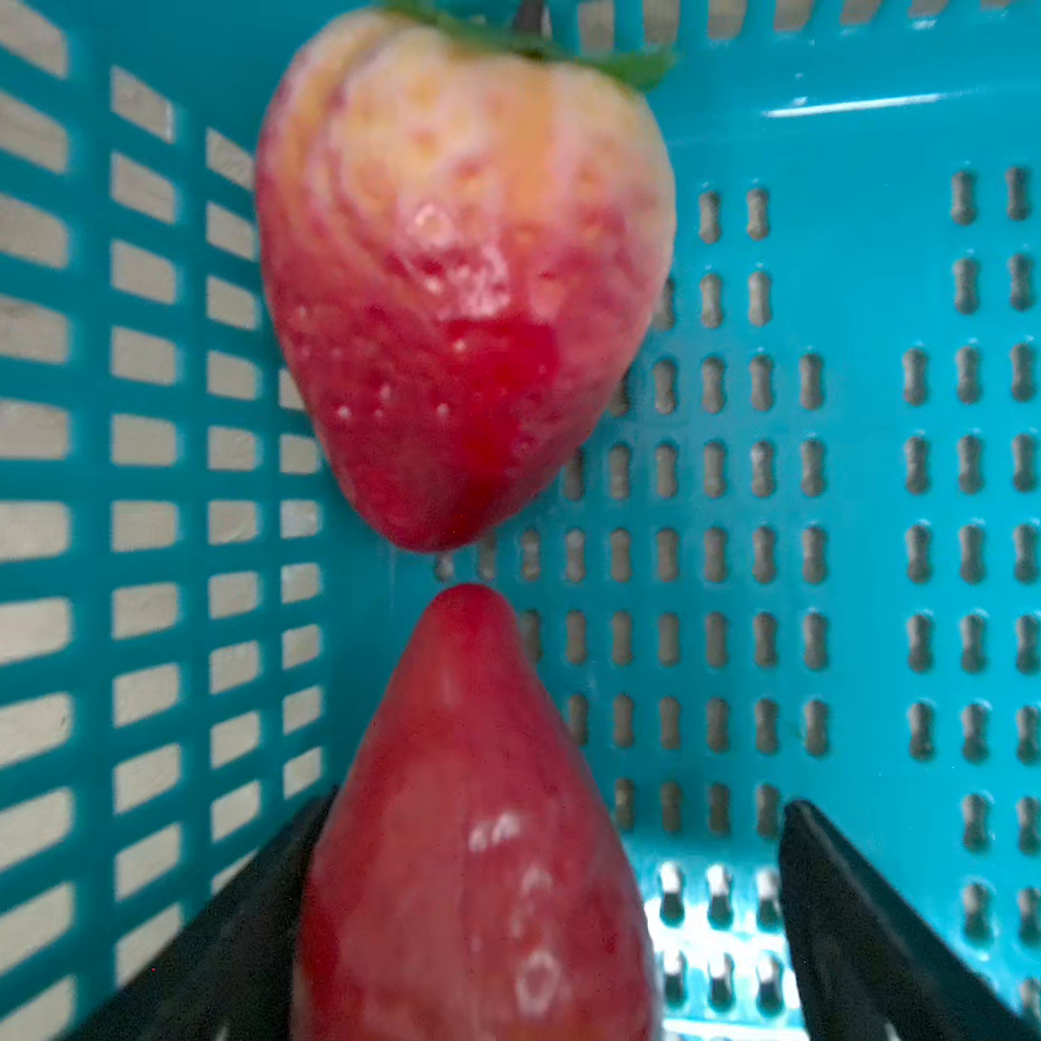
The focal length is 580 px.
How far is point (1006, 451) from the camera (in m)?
0.105
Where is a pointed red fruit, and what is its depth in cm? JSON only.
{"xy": [472, 855], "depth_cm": 6.9}
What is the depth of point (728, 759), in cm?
11.1
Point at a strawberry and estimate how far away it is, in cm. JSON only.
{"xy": [463, 298], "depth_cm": 7.2}
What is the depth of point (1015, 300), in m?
0.106
